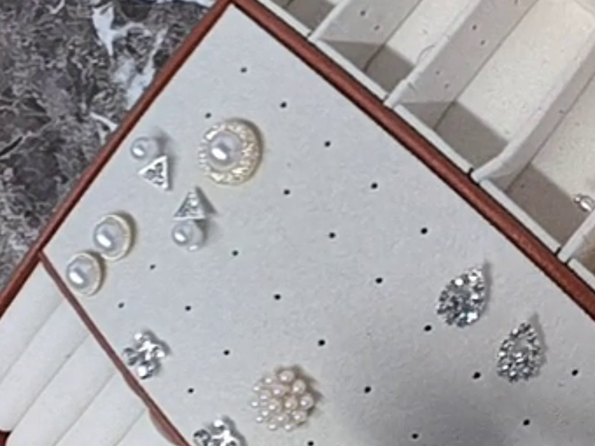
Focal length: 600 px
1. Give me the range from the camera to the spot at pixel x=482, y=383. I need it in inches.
Roughly 4.6 inches.
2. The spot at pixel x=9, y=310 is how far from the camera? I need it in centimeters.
It's about 16.7 centimeters away.
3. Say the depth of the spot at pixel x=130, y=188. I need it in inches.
Approximately 5.9 inches.
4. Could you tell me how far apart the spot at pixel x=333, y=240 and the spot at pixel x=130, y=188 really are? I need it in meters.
About 0.056 meters.
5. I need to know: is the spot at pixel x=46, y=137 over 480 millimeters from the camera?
No.
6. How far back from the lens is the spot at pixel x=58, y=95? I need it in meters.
0.193 meters or so.
